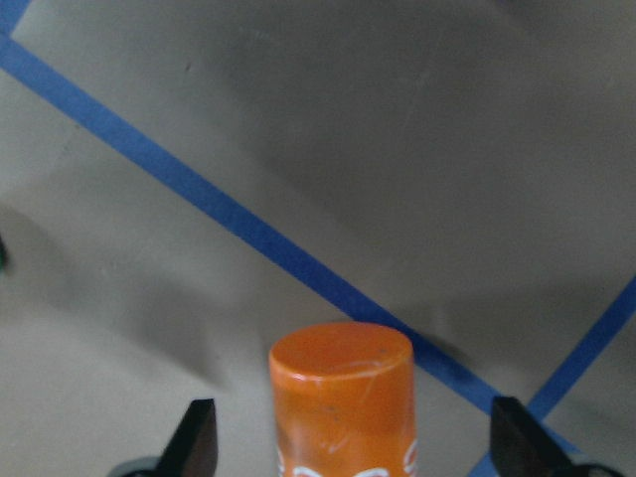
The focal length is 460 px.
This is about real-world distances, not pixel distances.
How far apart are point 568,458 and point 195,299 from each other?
0.124 m

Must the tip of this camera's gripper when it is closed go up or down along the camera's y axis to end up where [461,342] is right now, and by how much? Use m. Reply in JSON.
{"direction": "up", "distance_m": 0.019}

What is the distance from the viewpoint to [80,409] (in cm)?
17.2

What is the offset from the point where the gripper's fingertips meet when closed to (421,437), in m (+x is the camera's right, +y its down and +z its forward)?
(0.027, 0.020, 0.020)

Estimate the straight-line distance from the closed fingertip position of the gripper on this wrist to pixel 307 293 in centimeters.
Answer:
4.3

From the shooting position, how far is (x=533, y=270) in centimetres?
17.2

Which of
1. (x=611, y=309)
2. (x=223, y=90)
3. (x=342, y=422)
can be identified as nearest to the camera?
(x=342, y=422)

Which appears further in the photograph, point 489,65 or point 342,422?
point 489,65

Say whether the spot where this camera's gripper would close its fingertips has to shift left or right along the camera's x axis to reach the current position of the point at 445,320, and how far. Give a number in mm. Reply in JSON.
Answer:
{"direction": "right", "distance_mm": 35}

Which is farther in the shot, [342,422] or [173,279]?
[173,279]

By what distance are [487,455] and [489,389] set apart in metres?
0.029

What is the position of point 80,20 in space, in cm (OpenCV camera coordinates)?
(-7.9, -7.1, 15.0)

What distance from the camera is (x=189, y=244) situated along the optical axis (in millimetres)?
164

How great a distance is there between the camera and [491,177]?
0.543 feet

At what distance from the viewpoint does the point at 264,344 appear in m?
0.171

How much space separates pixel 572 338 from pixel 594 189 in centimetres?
5.8

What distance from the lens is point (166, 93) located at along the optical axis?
0.509 feet

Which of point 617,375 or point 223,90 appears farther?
point 617,375

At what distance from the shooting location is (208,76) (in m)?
0.155

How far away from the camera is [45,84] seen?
0.153m

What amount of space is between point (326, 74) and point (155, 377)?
4.96 inches

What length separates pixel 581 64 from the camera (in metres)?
0.161

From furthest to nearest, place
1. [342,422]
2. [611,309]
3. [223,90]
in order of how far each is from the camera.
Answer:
1. [611,309]
2. [223,90]
3. [342,422]

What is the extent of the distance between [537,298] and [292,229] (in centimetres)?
9.6

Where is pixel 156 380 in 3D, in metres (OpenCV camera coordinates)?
(-0.062, 0.053, 0.171)

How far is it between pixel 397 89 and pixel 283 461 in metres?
0.129

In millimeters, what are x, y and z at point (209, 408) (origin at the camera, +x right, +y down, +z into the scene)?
(-34, 52, 139)
